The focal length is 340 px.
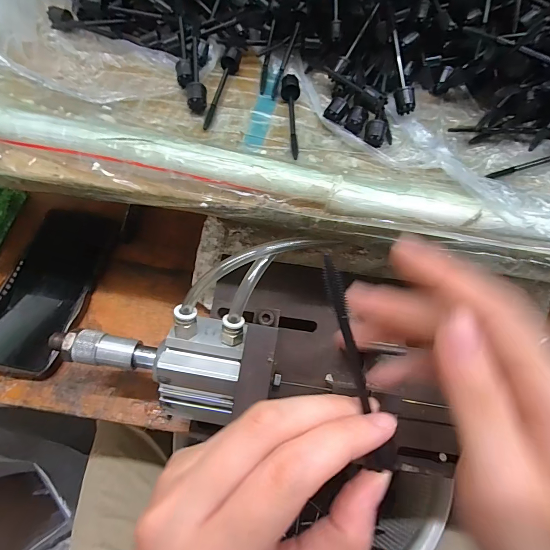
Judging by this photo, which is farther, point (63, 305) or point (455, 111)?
point (63, 305)

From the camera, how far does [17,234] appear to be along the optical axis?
0.356m

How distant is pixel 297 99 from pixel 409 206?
132 mm

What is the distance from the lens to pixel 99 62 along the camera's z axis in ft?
0.899

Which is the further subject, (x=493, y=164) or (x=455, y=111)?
(x=455, y=111)

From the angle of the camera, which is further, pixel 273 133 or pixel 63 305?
pixel 63 305

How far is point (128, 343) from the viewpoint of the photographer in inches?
9.51

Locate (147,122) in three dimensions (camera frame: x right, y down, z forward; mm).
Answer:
(-93, -111, 251)

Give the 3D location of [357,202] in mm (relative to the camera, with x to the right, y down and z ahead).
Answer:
(50, -44, 210)

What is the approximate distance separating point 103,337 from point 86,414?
88 mm

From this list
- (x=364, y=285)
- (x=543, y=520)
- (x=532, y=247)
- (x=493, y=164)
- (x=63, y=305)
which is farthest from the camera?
(x=63, y=305)

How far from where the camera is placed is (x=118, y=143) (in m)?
0.220

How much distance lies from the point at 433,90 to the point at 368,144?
9.6 centimetres

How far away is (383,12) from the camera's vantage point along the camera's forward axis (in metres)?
0.271

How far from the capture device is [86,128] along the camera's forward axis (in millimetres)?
224

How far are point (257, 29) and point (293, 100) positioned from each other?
9.3cm

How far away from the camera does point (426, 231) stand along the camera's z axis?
213mm

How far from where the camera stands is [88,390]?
293mm

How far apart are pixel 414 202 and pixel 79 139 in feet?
0.709

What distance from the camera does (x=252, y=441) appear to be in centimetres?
11.7

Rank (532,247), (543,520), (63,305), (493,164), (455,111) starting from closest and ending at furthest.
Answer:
(543,520) → (532,247) → (493,164) → (455,111) → (63,305)

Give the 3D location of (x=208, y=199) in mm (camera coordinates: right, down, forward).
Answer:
(-43, -49, 222)

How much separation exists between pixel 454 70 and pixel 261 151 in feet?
0.589
